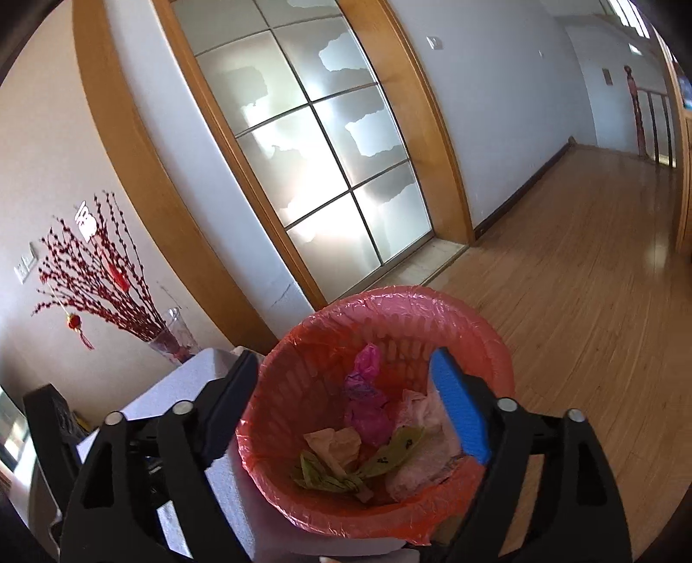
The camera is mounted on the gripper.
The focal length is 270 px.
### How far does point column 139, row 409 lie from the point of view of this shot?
It's about 36.1 cm away.

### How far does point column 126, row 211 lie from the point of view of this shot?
It's about 65.9 cm away.

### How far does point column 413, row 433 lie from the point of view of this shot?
It's about 30.2 cm away.

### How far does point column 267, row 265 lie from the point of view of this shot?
It's about 97.9 cm away.

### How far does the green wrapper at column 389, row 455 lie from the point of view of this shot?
It's about 29.2 cm away.

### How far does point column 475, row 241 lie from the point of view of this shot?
It's about 151.5 cm away.

